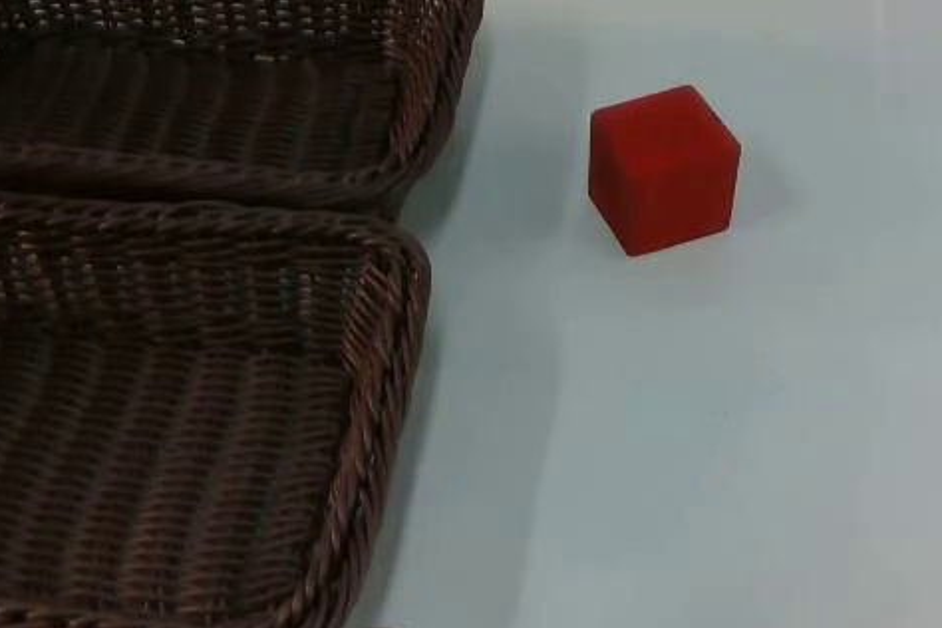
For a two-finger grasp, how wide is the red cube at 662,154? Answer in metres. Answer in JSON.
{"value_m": 0.071}

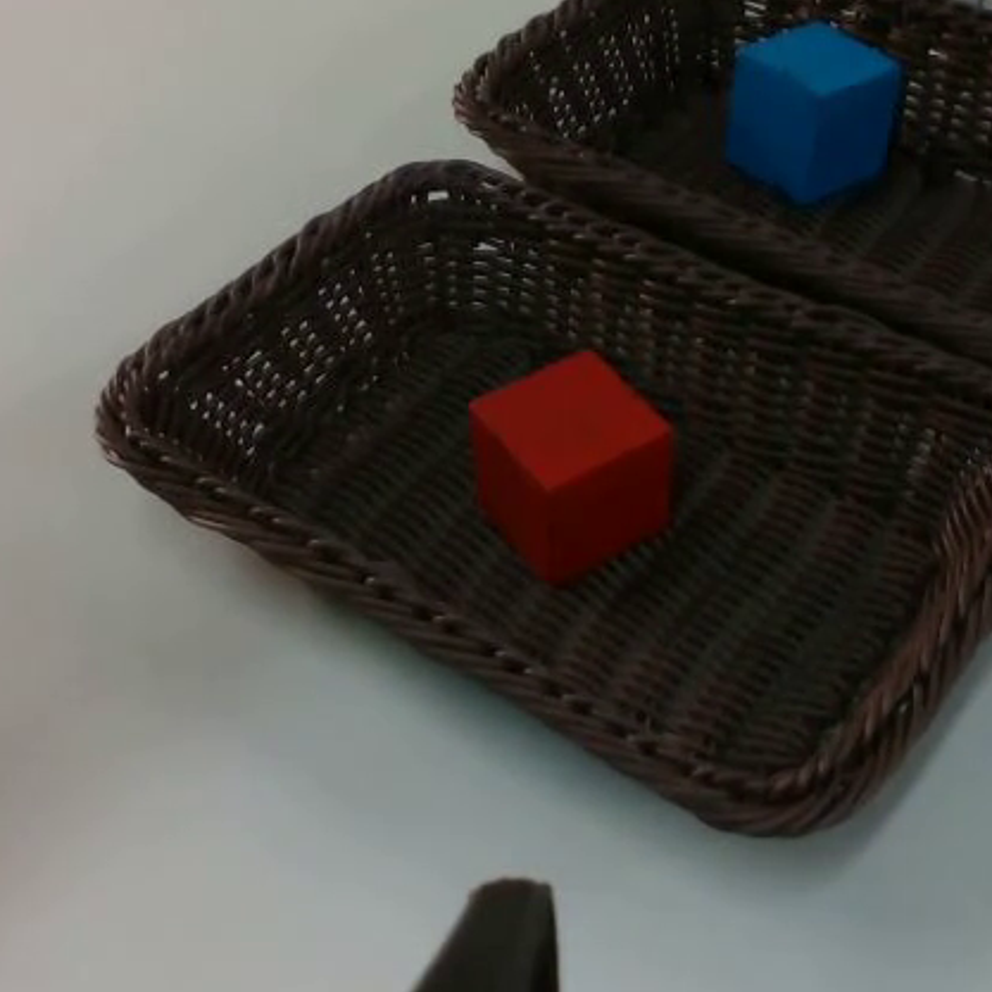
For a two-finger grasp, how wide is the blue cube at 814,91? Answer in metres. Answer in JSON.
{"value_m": 0.070}

